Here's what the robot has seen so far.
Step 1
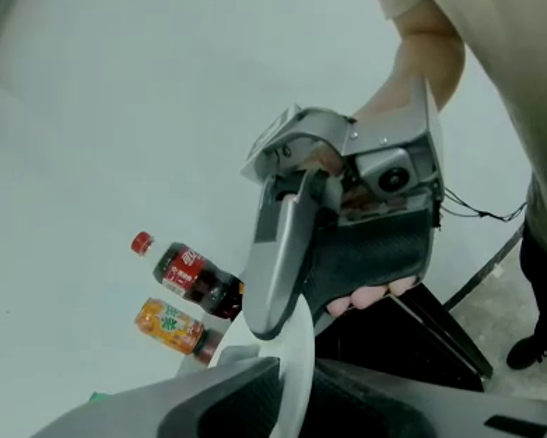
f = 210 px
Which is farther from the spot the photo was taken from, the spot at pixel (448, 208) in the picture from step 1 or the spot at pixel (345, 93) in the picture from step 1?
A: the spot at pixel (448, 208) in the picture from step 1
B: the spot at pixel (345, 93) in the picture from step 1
A
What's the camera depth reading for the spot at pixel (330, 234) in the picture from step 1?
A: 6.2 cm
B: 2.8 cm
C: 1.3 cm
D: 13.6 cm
D
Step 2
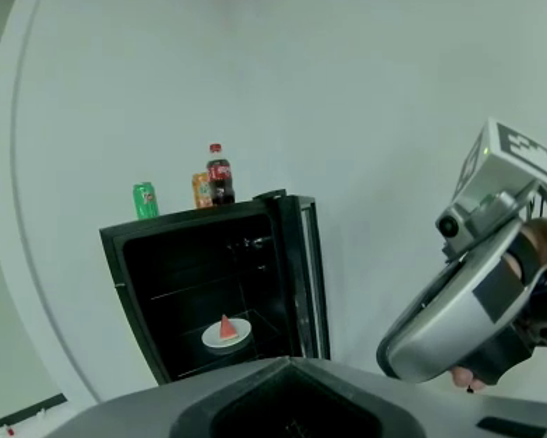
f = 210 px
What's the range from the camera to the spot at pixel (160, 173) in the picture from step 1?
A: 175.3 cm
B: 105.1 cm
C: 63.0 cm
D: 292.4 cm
C
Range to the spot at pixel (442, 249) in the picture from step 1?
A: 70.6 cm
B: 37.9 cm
A
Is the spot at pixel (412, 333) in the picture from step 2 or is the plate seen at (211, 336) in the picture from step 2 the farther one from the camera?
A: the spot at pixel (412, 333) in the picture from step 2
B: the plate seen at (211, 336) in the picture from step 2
B
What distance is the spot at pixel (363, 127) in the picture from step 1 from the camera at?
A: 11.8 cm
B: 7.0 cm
A
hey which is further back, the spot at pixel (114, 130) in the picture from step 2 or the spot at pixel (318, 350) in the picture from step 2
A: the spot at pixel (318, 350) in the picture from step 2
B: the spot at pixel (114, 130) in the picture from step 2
B
